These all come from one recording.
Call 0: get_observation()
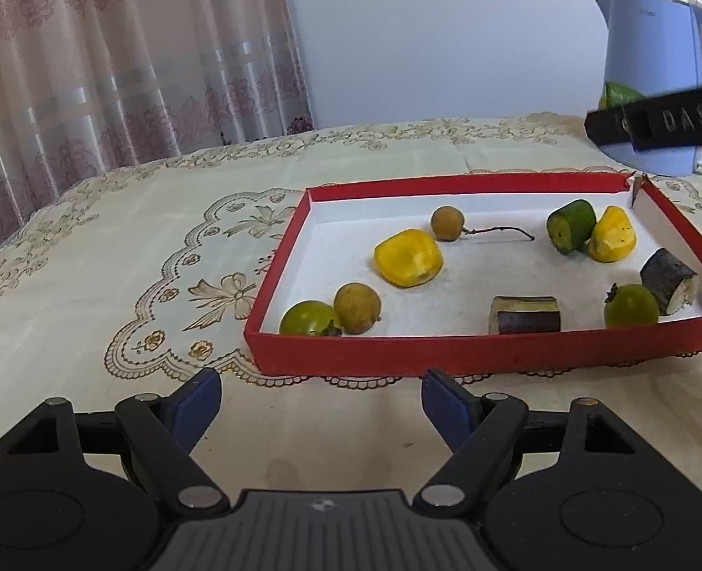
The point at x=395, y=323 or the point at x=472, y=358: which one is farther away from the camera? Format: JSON {"estimate": "point at x=395, y=323"}
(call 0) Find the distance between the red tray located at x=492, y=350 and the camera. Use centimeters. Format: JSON {"estimate_cm": 19.7}
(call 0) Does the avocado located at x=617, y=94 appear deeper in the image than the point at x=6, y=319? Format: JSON {"estimate": false}
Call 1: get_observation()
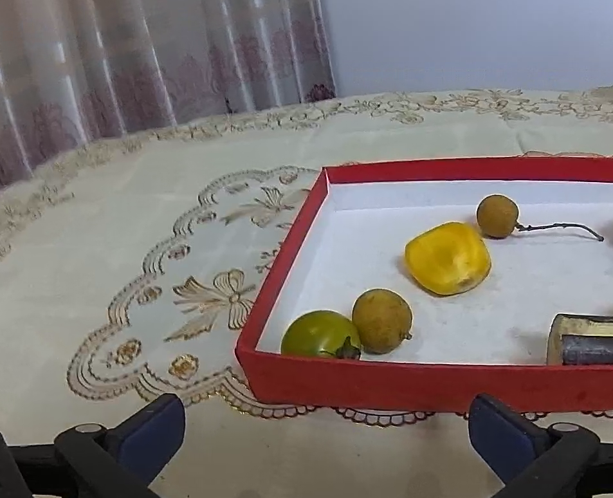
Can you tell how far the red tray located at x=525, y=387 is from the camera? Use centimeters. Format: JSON {"estimate_cm": 16.4}
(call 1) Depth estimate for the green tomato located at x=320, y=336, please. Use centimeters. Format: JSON {"estimate_cm": 20.0}
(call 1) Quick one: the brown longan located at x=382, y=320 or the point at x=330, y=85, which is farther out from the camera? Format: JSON {"estimate": "point at x=330, y=85"}
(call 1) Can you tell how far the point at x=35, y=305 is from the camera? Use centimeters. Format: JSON {"estimate_cm": 32.7}
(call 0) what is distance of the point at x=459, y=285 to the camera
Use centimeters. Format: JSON {"estimate_cm": 27.5}
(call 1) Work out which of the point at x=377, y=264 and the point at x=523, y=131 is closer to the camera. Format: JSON {"estimate": "point at x=377, y=264"}
